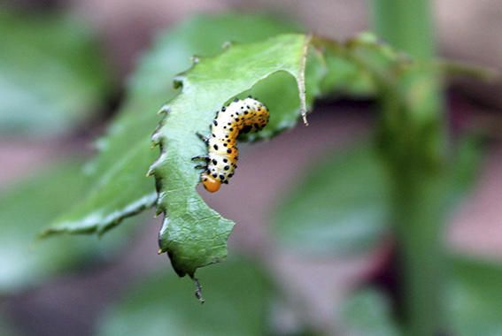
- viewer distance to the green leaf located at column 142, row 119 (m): 0.18
